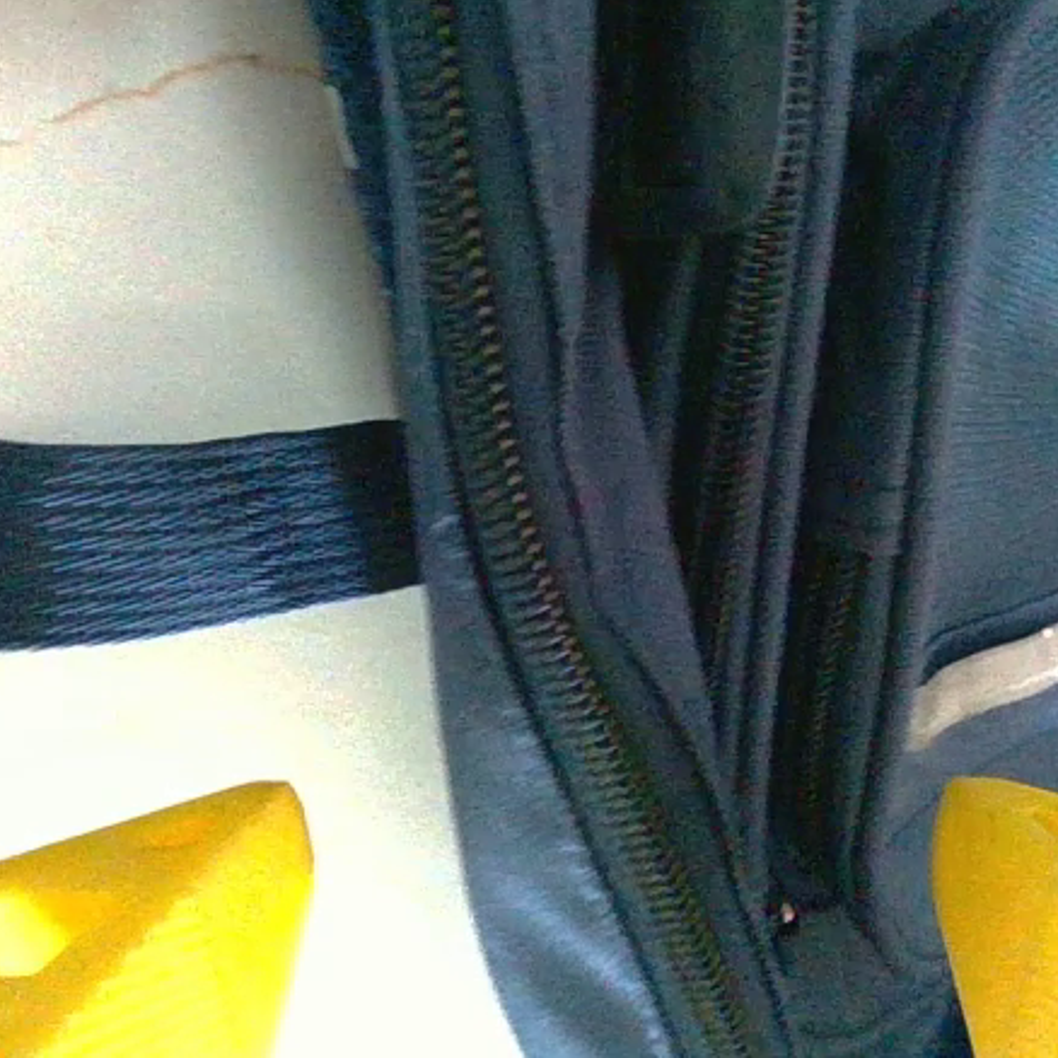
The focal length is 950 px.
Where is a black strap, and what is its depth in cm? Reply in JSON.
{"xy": [100, 537], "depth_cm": 11.2}
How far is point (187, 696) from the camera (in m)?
0.130
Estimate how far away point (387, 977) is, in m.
0.168
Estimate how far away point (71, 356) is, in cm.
11.2
